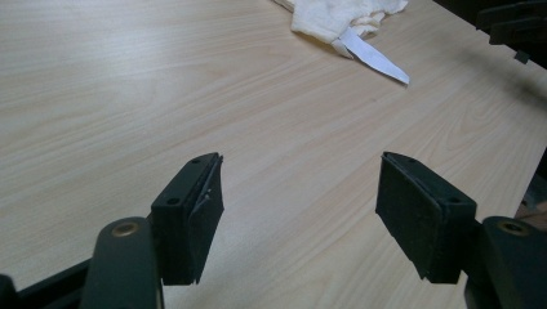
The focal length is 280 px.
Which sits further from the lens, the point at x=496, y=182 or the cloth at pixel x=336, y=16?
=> cloth at pixel x=336, y=16
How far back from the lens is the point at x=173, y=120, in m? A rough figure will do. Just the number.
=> 0.20
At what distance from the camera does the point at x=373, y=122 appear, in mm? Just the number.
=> 254
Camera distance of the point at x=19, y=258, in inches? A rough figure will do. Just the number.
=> 5
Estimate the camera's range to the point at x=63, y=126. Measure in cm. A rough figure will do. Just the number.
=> 17
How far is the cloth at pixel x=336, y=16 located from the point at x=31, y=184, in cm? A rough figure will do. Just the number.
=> 32
